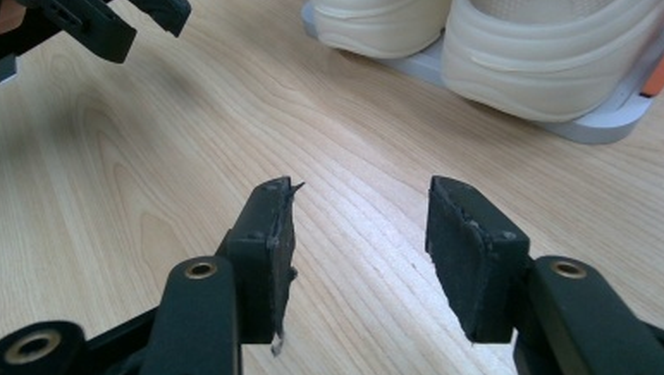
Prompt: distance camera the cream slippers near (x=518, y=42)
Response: approx. 0.156 m

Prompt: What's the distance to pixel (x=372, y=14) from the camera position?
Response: approx. 0.210 m

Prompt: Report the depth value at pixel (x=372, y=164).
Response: approx. 0.215 m

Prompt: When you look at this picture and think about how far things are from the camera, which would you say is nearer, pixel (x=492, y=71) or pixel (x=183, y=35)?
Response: pixel (x=492, y=71)

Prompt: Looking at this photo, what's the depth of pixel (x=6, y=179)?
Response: approx. 0.290 m

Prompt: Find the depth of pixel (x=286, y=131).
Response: approx. 0.246 m

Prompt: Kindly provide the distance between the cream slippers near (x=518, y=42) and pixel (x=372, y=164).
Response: approx. 0.094 m

